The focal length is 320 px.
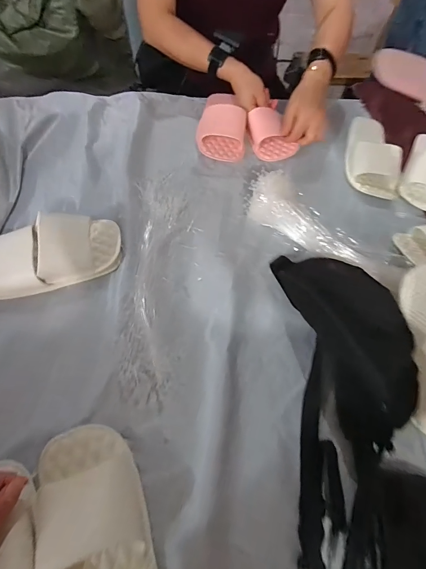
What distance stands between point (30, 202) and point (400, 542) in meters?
0.706

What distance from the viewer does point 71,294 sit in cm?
49.0

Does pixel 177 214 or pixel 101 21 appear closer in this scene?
pixel 177 214

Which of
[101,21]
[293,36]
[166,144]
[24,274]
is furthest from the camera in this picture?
[293,36]

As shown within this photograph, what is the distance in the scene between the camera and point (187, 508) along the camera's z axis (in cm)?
40.0

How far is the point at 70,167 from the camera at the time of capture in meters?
0.593

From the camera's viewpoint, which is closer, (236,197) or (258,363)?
(258,363)

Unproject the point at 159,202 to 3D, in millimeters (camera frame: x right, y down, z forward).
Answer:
(-96, -150, 563)

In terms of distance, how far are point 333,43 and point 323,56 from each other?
0.070m

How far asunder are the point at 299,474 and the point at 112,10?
6.192 feet

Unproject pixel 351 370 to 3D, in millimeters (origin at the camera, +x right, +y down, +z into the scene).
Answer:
(185, 111, 448)

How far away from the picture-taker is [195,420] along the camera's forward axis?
0.440 metres

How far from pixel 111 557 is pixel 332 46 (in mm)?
893

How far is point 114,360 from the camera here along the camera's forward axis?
0.451 metres

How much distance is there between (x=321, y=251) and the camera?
0.536 m

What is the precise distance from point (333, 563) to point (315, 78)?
728 millimetres

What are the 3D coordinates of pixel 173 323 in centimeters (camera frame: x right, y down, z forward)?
(-5.8, 5.3, 48.0)

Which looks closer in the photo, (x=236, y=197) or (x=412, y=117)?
(x=236, y=197)

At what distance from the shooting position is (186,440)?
1.411 ft

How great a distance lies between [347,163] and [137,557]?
2.341ft

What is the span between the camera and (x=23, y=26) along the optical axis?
50.50 inches

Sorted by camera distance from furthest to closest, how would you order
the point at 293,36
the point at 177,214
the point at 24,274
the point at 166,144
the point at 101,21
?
the point at 293,36, the point at 101,21, the point at 166,144, the point at 177,214, the point at 24,274

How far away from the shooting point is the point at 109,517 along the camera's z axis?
377 mm
